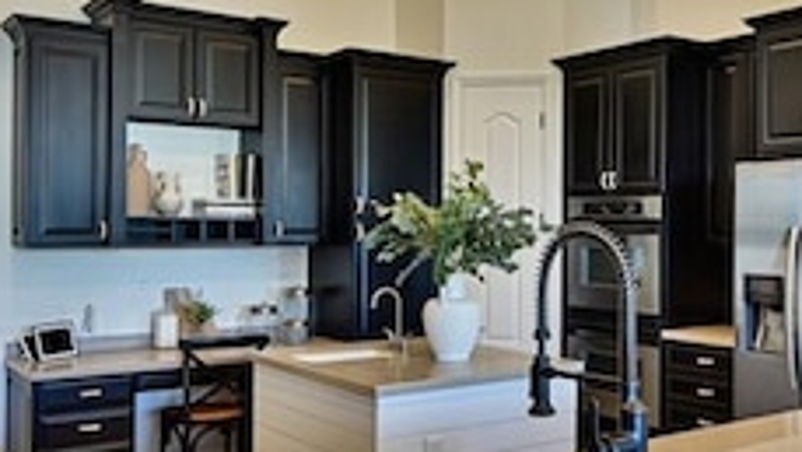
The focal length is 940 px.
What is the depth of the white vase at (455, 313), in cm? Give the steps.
Edges: (453, 273), (453, 365)
Physical span: about 34.6 cm
Span in the image = 365 - 273 = 92 px
Depth = focal length * physical span / span in the image = 940 * 34.6 / 92 = 353.5 cm
